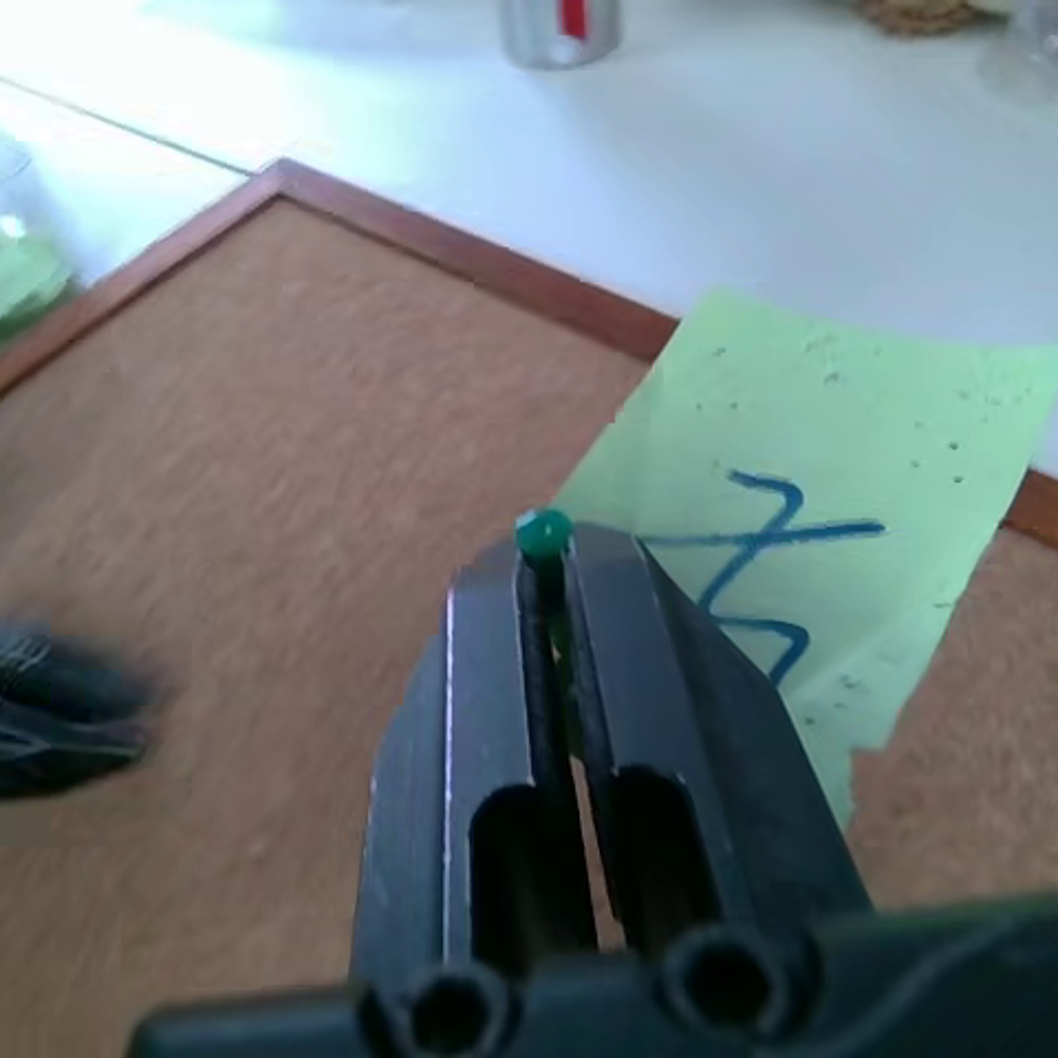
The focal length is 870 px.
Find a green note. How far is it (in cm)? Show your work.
Location: (818, 474)
Opposite edges: (621, 412), (961, 590)
Span in pixels = sqrt((961 - 621)**2 + (590 - 412)**2) = 384 px
Real span ~ 5.3 cm
Distance = focal length * real span / span in pixels = 870 * 5.3 / 384 = 12.0 cm
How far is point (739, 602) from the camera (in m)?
0.112
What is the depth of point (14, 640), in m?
0.194
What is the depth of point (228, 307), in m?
0.296
